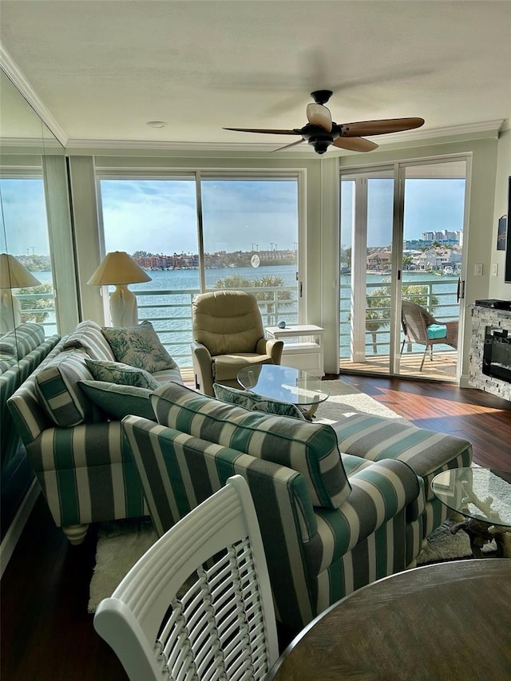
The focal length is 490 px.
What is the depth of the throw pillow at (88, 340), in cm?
338.9
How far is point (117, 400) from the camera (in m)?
2.326
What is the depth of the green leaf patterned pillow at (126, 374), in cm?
251.8
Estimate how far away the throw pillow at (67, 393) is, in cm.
228.3
